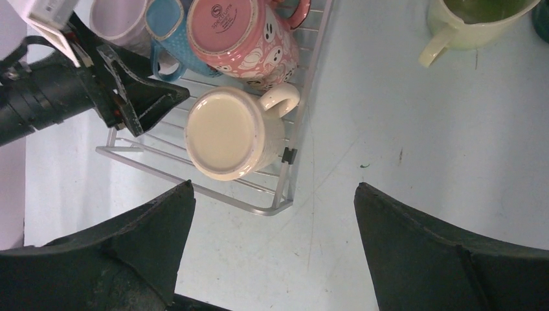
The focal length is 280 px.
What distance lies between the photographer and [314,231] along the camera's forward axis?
39.9 centimetres

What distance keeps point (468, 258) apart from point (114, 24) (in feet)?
1.395

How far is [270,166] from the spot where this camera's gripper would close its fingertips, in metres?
0.266

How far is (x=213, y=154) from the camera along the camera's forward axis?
30.6cm

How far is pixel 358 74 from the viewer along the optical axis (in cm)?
37.1

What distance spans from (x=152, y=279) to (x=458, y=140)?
357 mm

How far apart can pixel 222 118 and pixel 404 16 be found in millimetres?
264

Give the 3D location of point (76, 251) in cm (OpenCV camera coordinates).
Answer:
(-4.6, 2.2, 6.3)

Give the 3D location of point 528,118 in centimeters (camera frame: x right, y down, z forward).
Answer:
(28.1, -4.1, 30.8)

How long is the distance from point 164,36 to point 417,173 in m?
0.338

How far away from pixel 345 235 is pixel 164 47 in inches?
12.97

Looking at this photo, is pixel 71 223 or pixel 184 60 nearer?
pixel 184 60

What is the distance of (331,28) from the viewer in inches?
15.06

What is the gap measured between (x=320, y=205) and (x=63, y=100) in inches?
12.62

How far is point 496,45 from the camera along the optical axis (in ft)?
1.038

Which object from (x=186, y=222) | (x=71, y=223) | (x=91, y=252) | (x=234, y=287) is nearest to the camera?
(x=91, y=252)

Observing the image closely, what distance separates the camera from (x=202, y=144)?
31.0 cm

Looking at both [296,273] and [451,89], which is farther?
[296,273]

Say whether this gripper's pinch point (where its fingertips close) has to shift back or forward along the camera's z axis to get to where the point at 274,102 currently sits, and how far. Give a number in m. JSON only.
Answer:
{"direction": "forward", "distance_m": 0.148}

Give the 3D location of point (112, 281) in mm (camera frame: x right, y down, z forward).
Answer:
(-44, 34, 74)

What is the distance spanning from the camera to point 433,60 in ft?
0.922

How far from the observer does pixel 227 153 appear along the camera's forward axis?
30.0 centimetres

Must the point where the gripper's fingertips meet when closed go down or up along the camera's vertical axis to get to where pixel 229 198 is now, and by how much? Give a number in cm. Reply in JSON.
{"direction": "down", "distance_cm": 3.6}

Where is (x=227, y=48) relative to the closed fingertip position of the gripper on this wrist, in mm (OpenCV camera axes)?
(-44, -116, 108)

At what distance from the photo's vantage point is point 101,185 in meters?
0.548

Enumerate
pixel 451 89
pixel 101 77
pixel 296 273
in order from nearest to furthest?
pixel 101 77 → pixel 451 89 → pixel 296 273

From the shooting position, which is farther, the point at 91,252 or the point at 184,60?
the point at 184,60
